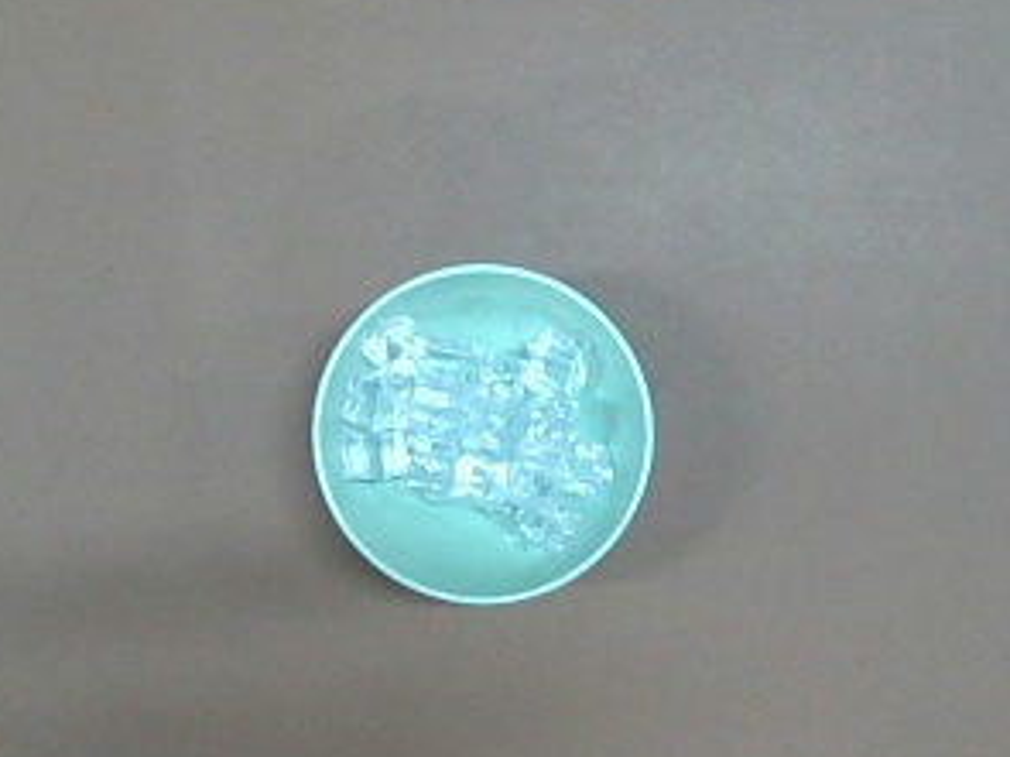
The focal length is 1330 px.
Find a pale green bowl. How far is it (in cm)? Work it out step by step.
Position in the image: (443, 553)
Opposite edges: (362, 315), (600, 552)
Apparent span = √((600 - 362)² + (552 - 315)²) = 336 px
True span ≈ 13.5 cm
Distance = focal length · true span / apparent span = 1330 · 13.5 / 336 = 53.4 cm
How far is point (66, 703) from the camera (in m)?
0.587
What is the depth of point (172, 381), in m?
0.572
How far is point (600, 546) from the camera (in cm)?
53.0
